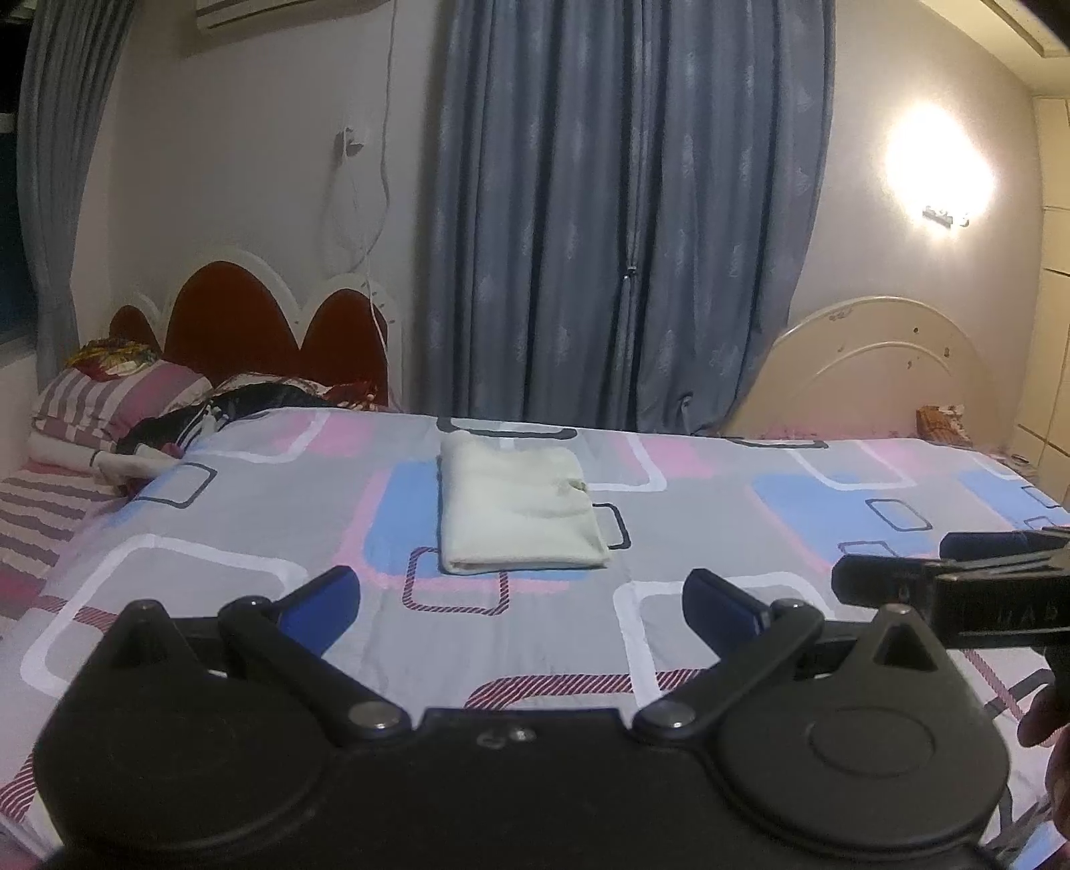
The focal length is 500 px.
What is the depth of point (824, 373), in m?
1.705
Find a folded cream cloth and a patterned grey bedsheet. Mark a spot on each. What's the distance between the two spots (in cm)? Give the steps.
Folded cream cloth: pixel (518, 512), depth ≈ 63.2 cm
Patterned grey bedsheet: pixel (703, 528), depth ≈ 65.9 cm
Gap across the image ≈ 25.8 cm
Depth gap = 65.9 - 63.2 = 2.7 cm
Distance = sqrt(gap across the image^2 + depth gap^2) = sqrt(25.8^2 + 2.7^2) = 25.9 cm
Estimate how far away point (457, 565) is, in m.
0.545
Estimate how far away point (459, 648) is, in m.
0.453
